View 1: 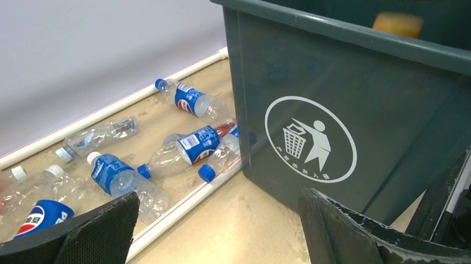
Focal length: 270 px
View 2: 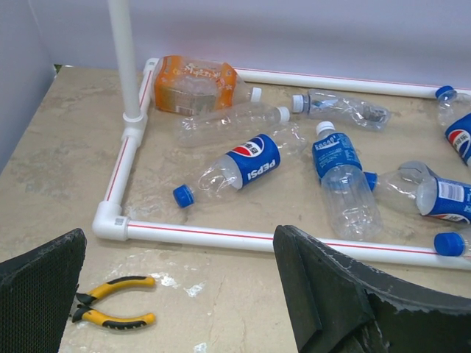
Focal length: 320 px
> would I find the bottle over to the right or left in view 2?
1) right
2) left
1) right
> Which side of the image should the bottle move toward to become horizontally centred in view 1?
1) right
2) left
1) right
